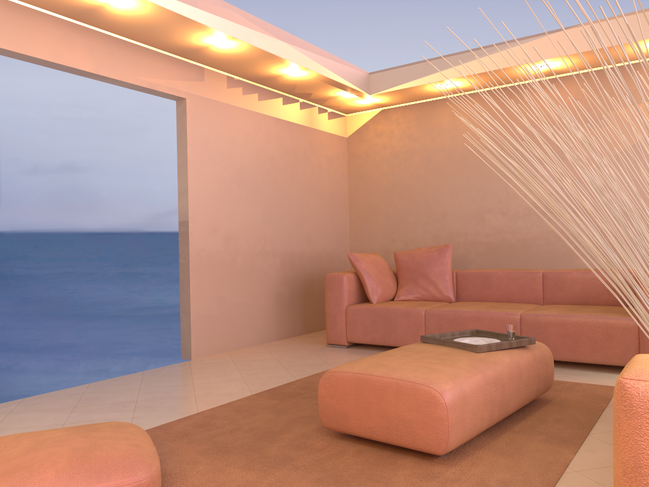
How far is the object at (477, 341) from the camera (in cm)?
298.0
